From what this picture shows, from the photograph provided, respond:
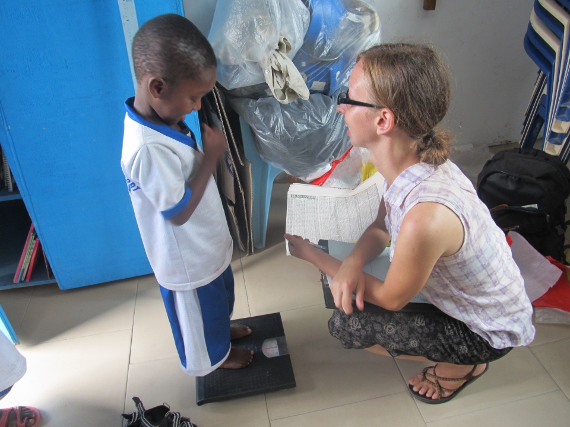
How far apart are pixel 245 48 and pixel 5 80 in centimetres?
71

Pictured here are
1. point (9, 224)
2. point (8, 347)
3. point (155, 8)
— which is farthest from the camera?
point (9, 224)

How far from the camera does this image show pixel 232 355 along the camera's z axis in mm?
1369

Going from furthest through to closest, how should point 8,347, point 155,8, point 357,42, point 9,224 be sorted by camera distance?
point 9,224
point 357,42
point 155,8
point 8,347

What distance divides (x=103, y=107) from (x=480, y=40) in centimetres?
178

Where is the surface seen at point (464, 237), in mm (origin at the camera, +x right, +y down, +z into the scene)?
(375, 50, 909)

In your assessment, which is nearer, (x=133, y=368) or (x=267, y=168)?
(x=133, y=368)

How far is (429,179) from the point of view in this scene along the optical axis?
0.93 m

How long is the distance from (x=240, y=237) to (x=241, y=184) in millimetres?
238

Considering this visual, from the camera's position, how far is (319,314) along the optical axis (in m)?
1.57

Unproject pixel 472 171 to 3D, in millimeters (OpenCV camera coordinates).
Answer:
(974, -220, 2250)

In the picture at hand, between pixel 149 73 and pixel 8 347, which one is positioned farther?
pixel 8 347

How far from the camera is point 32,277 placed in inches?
66.5

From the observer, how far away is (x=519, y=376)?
4.32 ft

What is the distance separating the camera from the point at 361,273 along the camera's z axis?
3.50ft

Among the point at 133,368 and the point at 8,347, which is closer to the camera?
the point at 8,347

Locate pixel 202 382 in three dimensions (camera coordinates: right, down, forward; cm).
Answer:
(-25, 51, 132)

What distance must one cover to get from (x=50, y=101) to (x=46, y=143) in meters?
0.14

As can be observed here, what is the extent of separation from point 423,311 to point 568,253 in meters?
0.86

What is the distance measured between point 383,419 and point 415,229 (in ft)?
2.13

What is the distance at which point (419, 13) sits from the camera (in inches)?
79.4

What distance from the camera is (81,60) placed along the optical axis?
1263 mm

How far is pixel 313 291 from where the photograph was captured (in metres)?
1.66
